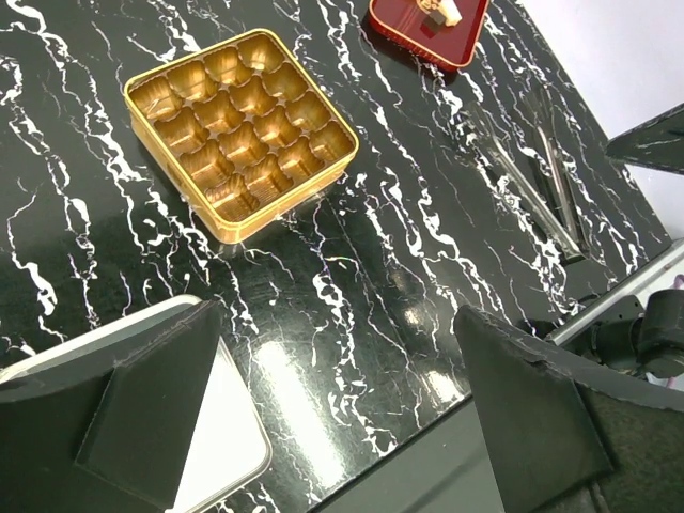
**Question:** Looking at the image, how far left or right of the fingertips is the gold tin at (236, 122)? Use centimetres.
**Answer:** Close to 11.5 centimetres left.

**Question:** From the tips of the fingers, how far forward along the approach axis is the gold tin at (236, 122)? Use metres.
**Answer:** Roughly 0.319 metres.

